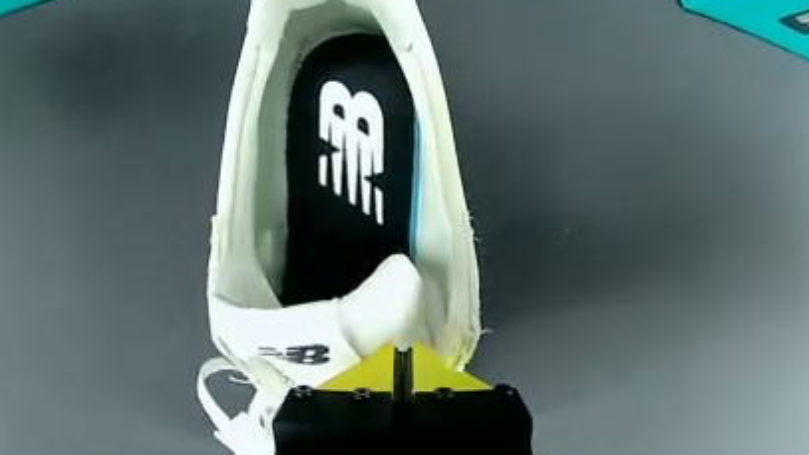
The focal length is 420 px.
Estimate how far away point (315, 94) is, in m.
0.172
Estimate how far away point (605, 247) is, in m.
0.236
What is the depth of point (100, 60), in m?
0.188
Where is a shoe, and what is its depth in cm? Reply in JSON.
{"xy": [340, 235], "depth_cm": 17.9}
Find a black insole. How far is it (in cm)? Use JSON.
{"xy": [352, 122], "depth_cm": 17.2}
